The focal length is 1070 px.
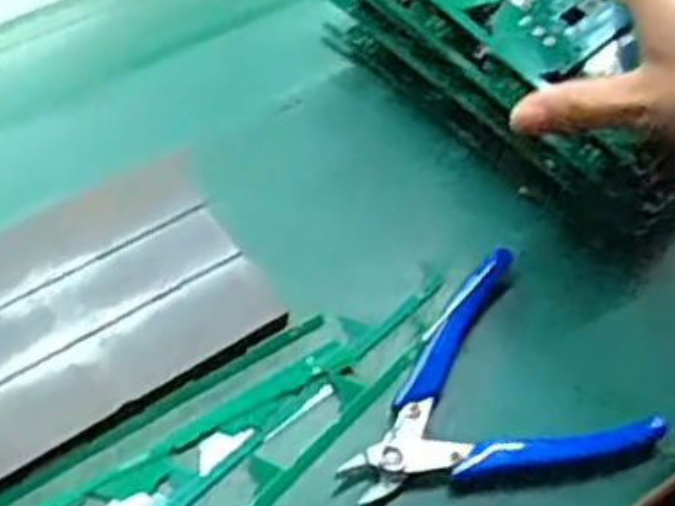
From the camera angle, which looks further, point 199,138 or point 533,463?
point 199,138

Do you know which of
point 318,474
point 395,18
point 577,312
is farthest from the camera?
point 395,18

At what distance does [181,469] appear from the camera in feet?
1.325

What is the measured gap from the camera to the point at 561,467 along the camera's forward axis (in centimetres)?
41.5

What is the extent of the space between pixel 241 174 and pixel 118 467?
0.189 metres

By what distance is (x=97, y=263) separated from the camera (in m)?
0.441

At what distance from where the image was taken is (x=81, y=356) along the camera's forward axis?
42.0 cm

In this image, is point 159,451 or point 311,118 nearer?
point 159,451

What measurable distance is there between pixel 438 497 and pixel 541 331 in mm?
86

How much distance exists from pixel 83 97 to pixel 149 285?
0.494 feet

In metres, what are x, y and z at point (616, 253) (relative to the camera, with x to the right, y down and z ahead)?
(0.122, 0.000, 0.470)

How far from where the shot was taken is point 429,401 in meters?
0.424

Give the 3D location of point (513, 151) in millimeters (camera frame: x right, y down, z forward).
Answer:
(81, -47, 492)

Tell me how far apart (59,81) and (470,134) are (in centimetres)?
20.9

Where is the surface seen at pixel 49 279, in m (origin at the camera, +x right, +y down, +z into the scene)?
(-0.118, 0.011, 0.438)

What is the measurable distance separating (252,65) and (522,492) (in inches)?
10.50

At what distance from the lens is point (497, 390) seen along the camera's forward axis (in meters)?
0.453

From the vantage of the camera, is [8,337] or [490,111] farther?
[490,111]

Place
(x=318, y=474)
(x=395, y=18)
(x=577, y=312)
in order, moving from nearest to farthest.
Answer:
(x=318, y=474) → (x=577, y=312) → (x=395, y=18)

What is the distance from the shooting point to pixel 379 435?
1.371 ft

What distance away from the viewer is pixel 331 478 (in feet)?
1.332

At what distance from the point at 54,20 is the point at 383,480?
0.299 meters

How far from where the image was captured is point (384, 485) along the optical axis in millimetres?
406
